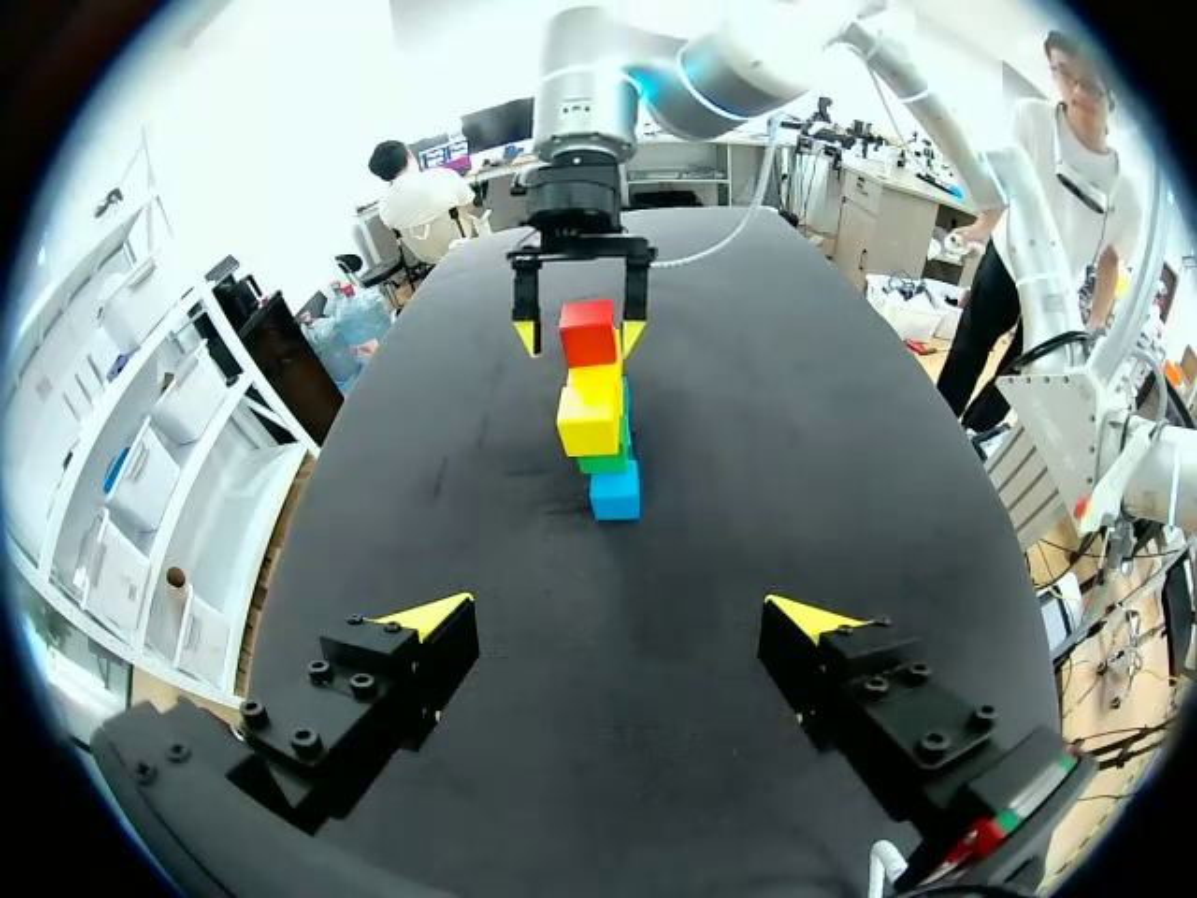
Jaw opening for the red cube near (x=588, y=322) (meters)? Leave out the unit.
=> 0.030
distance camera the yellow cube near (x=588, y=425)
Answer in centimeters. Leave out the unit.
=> 21.0
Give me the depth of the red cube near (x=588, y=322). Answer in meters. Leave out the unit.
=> 0.214
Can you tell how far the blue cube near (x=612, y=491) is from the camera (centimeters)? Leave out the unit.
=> 24.9
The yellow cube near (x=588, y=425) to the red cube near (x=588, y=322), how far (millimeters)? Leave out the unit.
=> 60
